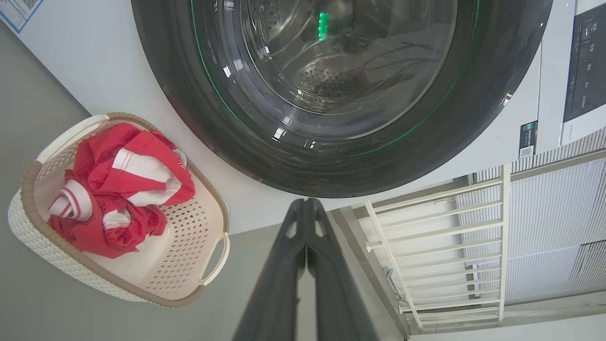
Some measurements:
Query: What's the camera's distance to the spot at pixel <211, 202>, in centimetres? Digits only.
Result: 51.3
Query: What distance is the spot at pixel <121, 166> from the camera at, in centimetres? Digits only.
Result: 35.6
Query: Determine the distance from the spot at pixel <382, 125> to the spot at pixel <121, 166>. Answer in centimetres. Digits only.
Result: 41.2
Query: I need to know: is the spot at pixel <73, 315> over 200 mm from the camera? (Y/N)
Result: Y
